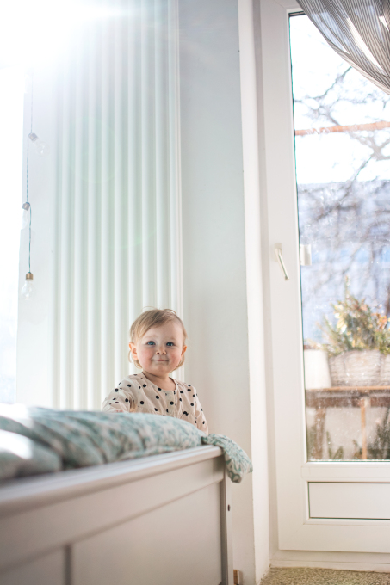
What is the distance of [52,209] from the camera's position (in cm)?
208

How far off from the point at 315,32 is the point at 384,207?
2.37ft

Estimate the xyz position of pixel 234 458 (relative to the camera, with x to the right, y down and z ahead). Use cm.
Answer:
(8, 35, 126)

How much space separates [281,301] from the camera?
2.12 meters

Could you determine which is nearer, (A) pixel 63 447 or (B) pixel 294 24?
(A) pixel 63 447

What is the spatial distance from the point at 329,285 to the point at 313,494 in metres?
0.72

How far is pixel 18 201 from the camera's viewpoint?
89.3 inches

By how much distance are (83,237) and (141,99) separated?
0.52m

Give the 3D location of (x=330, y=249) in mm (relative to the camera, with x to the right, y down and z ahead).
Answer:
(481, -151, 2130)

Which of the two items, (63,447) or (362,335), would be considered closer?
(63,447)

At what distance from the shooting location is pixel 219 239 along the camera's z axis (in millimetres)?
1924

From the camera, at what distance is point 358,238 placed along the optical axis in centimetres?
211

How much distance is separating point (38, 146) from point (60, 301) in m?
0.60

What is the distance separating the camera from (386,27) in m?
1.84

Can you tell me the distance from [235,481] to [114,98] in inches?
55.8

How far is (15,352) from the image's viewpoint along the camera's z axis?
2.20 m

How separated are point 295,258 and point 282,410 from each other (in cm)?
54

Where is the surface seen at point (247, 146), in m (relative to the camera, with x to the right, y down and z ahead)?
(0.18, -0.49, 2.01)

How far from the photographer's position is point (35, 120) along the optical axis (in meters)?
2.21

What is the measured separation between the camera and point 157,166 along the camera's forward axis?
1.99 m

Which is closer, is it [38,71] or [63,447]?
[63,447]
